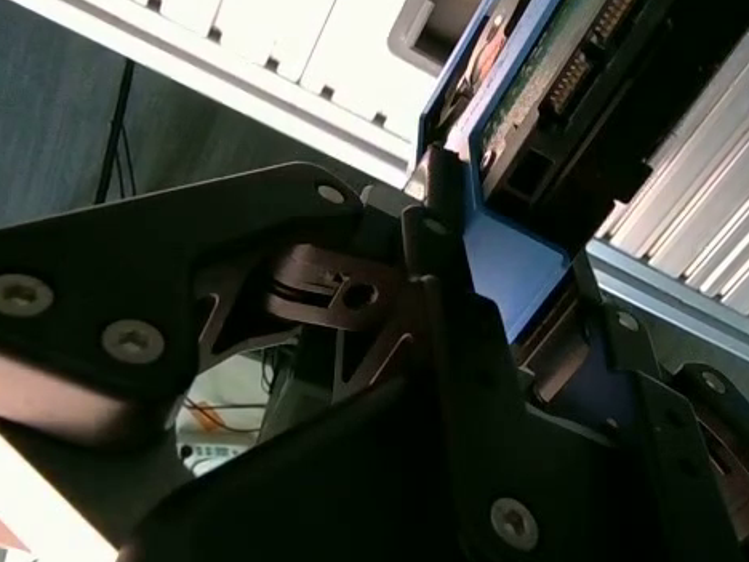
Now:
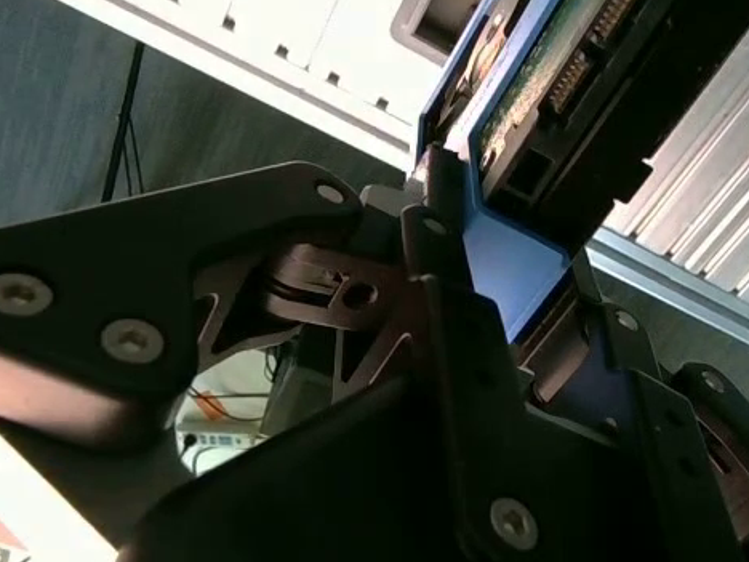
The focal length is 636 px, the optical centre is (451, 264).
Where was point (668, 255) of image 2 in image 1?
[682, 278]
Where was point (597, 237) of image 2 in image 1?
[606, 258]
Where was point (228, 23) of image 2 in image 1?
[213, 34]
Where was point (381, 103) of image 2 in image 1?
[378, 118]
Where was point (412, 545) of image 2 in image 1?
on the gripper
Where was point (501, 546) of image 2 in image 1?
on the gripper
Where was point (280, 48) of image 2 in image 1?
[270, 61]
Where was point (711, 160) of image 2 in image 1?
[728, 181]
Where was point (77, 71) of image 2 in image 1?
[69, 76]
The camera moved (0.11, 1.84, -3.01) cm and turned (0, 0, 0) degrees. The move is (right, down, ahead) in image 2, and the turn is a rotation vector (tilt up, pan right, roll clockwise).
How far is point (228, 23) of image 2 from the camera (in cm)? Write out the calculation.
In image 1: (213, 34)
Lens distortion: small
Without the rotation = (213, 34) rotated by (0, 0, 0) degrees = (213, 34)
Parallax in x = 213 - 228 = -15 px
Pixels from centre = 213 - 451 = -238 px
Depth = (focal length * move right - pixels from centre * move ahead) / parallax = (636 * 0.11 - (-238) * (-3.01)) / (-15) = (69.96 - 716.38) / (-15) = -646.42 / (-15) = 43.1 cm
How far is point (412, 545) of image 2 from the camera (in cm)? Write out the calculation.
In image 1: it moves with the camera, so can't triangulate
Depth ~ 6.5 cm
